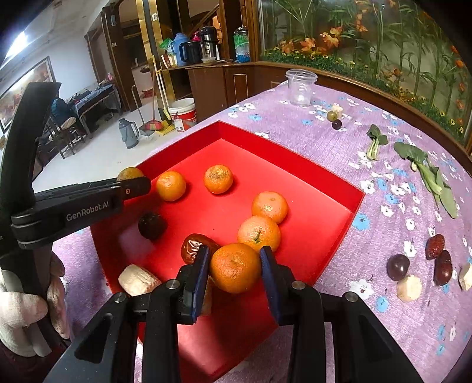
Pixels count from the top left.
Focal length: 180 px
[request] How wide is the orange at (x=235, y=265), so I know how far to open the claw?
Options: 1.6 cm | 6.2 cm | 3.1 cm
[reply] 3.1 cm
[request] between the red tray at (x=323, y=202) and the brown date at (x=191, y=245) which is further from camera
Options: the red tray | the brown date
[reply] the red tray
